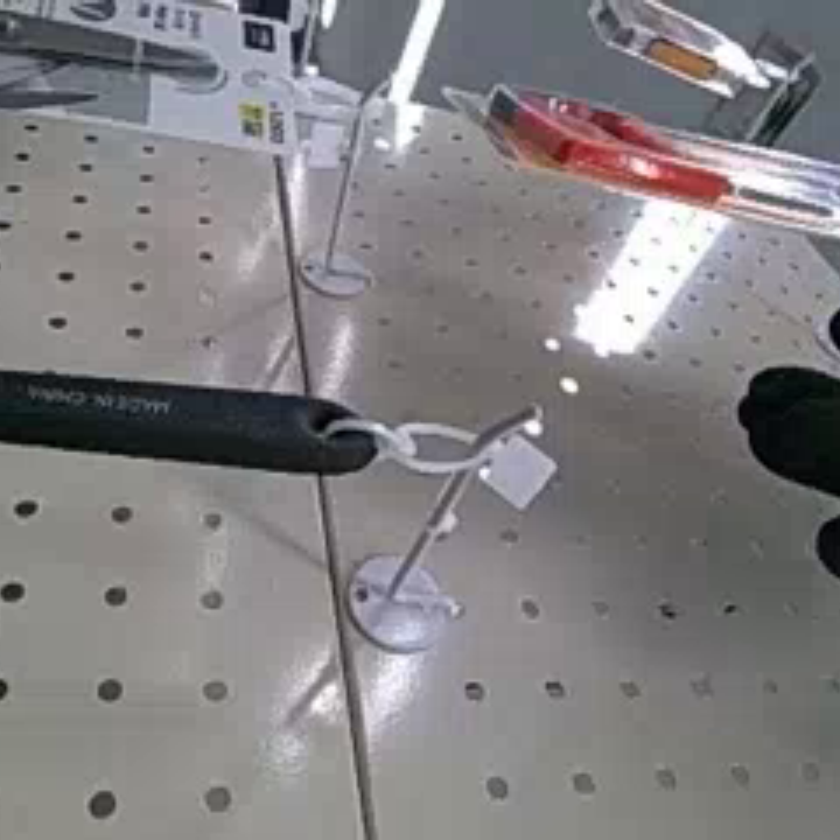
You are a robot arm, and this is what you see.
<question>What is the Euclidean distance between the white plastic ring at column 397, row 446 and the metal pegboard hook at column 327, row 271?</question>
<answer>7.9 inches.</answer>
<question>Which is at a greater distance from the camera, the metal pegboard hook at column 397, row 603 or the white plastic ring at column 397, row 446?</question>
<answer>The metal pegboard hook.</answer>
